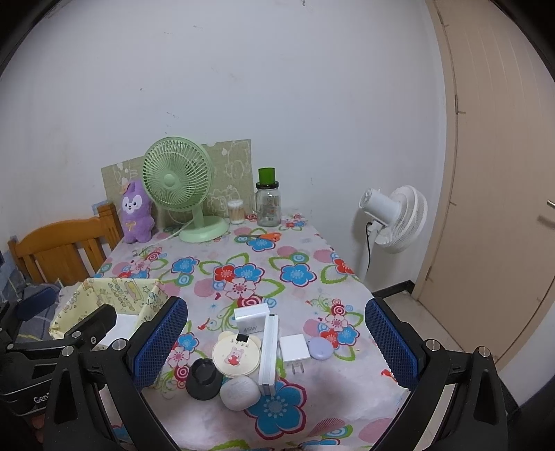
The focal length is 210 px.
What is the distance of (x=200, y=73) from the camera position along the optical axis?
0.534 metres

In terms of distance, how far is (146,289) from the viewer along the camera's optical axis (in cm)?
31.2

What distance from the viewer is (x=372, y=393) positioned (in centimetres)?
21.3

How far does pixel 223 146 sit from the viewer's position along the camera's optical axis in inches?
26.76

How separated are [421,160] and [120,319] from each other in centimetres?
132.0

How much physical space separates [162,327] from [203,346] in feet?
0.889

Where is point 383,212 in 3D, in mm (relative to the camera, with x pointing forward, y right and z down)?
(730, 405, -97)

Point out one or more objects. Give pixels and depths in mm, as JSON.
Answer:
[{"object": "white plug adapter", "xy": [295, 350], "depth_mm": 273}, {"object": "black round puck", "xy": [204, 378], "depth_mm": 245}, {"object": "flower-print tabletop", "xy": [295, 243], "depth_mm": 596}, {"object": "long white bar", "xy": [269, 350], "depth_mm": 259}, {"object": "lilac oval case", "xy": [321, 348], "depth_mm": 290}, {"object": "grey-white pebble-shaped case", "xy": [240, 392], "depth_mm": 218}]

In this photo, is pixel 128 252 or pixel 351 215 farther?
pixel 351 215

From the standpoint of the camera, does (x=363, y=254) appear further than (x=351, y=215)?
Yes

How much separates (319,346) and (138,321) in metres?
0.266

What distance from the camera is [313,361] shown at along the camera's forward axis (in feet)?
0.906

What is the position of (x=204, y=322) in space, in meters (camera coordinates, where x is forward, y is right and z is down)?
(0.352, -0.130, 0.153)

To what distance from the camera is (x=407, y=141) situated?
2.630ft

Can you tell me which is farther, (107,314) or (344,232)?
(344,232)

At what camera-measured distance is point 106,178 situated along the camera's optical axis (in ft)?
1.986

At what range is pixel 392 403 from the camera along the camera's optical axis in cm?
19.0

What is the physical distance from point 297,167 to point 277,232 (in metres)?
0.286
